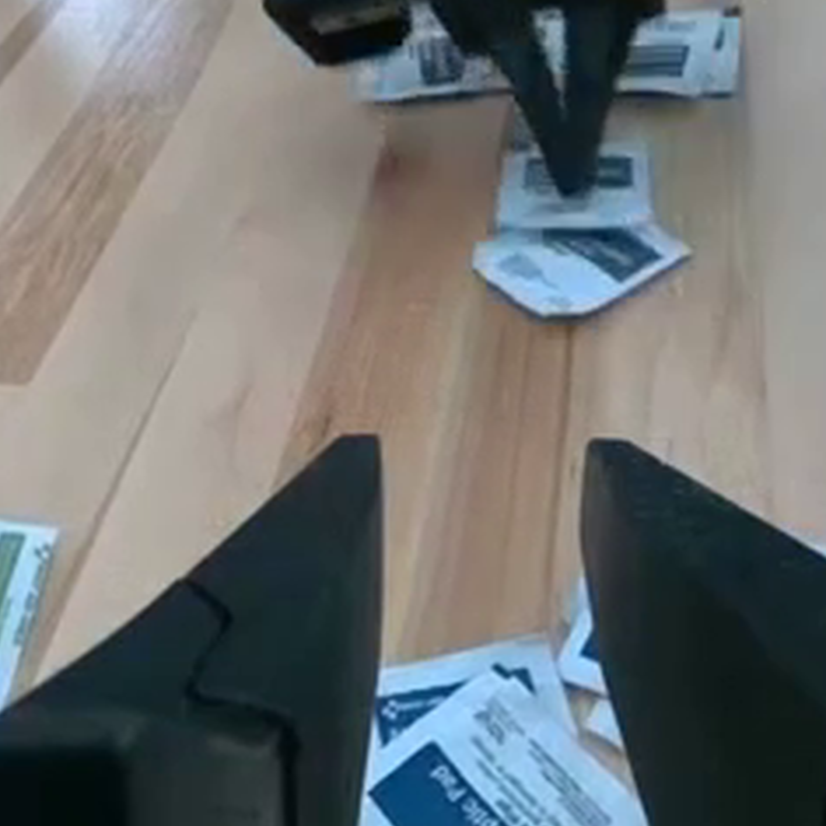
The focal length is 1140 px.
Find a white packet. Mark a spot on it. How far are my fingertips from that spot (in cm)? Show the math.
Where the fingertips would meet: at (485, 477), depth ≈ 10.9 cm
White packet: at (565, 271), depth ≈ 35.8 cm
Ahead = object depth - fingertip depth = 35.8 - 10.9 = 24.9 cm
Right of the fingertips ≈ 4.9 cm
Down from the fingertips ≈ -2.2 cm
Distance = sqrt(ahead^2 + right^2 + down^2) = sqrt(24.9^2 + 4.9^2 + (-2.2)^2) = 25.5 cm
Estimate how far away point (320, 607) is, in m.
0.07
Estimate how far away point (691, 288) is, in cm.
34.5
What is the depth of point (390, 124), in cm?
43.1
